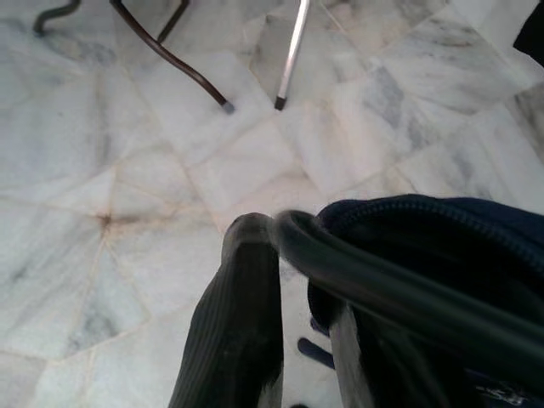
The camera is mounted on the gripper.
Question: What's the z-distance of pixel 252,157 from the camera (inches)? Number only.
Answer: 32.1

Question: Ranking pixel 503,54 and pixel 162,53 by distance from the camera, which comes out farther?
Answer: pixel 503,54

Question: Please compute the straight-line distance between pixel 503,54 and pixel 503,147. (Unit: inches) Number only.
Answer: 10.8

